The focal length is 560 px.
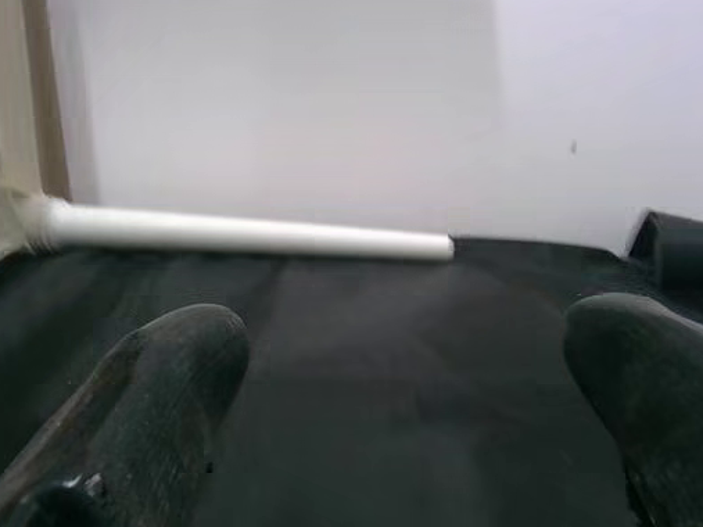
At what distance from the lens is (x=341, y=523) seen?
0.196 meters

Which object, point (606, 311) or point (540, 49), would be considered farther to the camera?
point (540, 49)

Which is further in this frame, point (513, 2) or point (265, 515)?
point (513, 2)

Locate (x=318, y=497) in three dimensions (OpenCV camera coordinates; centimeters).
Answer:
(-1.2, 8.7, 20.8)

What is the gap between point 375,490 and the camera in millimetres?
212

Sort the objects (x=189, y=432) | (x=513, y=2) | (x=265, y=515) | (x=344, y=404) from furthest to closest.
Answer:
1. (x=513, y=2)
2. (x=344, y=404)
3. (x=265, y=515)
4. (x=189, y=432)

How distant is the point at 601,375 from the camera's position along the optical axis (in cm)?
8.9

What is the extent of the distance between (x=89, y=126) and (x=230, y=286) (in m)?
0.265

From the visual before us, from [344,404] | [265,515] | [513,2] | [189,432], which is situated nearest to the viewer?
[189,432]

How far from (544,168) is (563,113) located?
0.191 feet

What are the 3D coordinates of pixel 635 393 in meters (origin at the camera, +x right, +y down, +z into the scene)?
(0.041, 0.019, 0.079)

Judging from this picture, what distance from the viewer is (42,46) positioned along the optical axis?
1.636ft

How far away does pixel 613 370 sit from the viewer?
0.280 ft

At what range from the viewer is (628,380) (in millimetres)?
81

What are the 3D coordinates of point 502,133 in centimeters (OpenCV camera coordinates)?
(15.5, -13.3, 57.0)

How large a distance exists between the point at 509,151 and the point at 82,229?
1.360ft

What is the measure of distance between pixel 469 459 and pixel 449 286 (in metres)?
0.238

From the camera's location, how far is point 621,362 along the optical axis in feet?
0.273

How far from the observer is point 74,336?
336 mm

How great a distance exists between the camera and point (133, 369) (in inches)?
2.82

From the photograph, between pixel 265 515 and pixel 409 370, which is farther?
pixel 409 370

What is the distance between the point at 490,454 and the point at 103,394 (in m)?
0.203

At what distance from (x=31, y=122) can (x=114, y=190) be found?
0.112 m
